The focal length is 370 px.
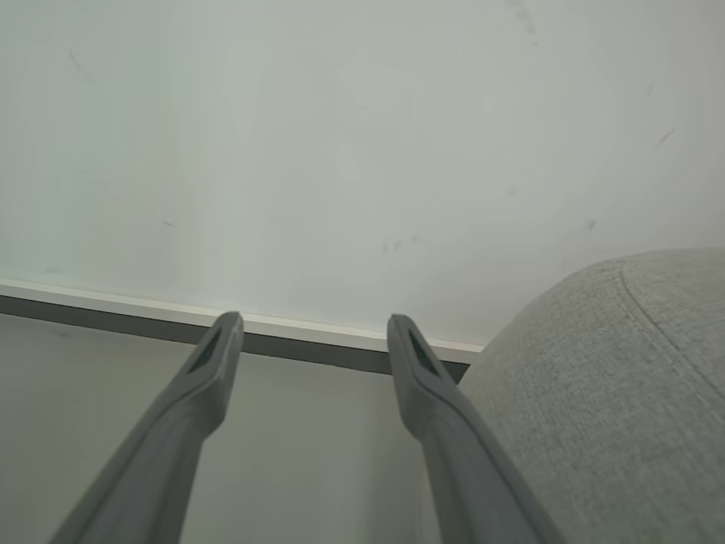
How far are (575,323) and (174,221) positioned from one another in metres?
0.430

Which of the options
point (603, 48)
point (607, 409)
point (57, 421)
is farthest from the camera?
point (57, 421)

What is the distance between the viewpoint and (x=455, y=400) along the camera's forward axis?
8.0 centimetres

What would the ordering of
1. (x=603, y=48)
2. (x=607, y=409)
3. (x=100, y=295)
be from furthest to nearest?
(x=100, y=295), (x=603, y=48), (x=607, y=409)

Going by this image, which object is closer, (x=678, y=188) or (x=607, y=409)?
(x=607, y=409)

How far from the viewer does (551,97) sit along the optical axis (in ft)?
1.180

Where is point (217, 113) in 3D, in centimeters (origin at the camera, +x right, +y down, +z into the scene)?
(-14.9, -16.3, 37.8)

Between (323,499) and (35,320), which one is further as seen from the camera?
(35,320)

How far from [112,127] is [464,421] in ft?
1.544

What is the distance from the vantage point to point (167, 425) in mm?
66

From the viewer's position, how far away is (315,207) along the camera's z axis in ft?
1.385

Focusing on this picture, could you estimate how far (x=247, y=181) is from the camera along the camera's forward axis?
41.1cm

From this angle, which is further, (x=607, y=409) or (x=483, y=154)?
(x=483, y=154)

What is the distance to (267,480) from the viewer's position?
37.6cm

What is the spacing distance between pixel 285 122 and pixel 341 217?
11.4 cm

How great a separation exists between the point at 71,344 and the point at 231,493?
0.343 meters

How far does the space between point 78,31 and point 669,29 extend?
533 mm

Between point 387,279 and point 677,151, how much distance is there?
0.999 feet

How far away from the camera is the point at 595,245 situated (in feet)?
1.400

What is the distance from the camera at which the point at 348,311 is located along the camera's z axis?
49.1 cm

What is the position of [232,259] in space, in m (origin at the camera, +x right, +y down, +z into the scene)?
(-0.166, -0.017, 0.461)

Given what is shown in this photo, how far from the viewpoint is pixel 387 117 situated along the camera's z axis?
374 millimetres

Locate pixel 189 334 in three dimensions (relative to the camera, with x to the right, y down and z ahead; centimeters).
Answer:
(-25.8, 9.2, 52.1)
